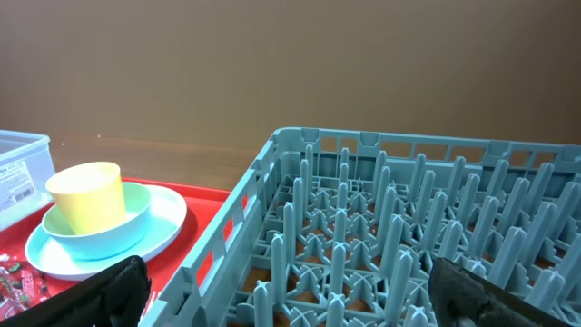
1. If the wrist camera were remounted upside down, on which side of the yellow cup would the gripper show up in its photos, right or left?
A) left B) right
A)
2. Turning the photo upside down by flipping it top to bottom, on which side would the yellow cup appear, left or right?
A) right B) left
B)
